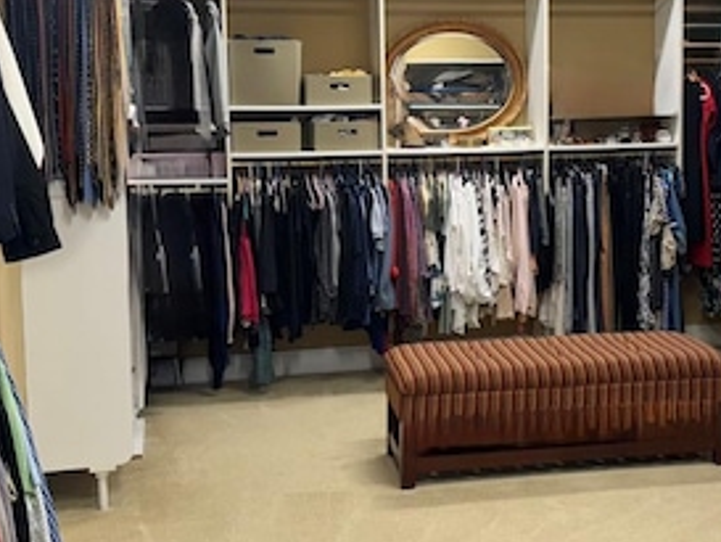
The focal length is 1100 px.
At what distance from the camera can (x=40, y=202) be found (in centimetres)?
325

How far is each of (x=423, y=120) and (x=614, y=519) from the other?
2661mm

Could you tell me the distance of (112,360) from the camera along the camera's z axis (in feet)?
13.4

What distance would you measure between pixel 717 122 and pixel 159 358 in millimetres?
3075

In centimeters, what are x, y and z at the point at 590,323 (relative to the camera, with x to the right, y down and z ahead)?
(120, 27, 566)

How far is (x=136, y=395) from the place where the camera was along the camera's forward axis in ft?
15.1

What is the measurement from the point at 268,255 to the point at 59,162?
1577 mm

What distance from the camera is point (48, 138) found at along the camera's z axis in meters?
3.91

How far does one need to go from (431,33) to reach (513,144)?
74 cm

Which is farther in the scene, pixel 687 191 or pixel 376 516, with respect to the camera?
pixel 687 191

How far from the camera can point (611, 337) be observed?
452 cm

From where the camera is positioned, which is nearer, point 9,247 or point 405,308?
point 9,247

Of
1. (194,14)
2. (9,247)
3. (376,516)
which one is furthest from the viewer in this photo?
(194,14)

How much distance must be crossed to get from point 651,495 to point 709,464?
42 centimetres

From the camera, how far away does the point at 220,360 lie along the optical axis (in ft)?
18.0

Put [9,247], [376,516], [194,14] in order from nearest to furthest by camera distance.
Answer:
[9,247] < [376,516] < [194,14]

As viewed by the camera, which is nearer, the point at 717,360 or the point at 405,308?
the point at 717,360

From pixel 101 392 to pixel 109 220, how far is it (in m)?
0.61

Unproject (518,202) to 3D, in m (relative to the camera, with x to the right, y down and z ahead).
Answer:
(0.80, -0.35, 5.50)

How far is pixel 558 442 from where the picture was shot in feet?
14.0

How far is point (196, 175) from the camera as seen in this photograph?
528 centimetres

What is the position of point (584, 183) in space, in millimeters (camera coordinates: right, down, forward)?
(1155, -447, 5560)

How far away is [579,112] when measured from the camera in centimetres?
586
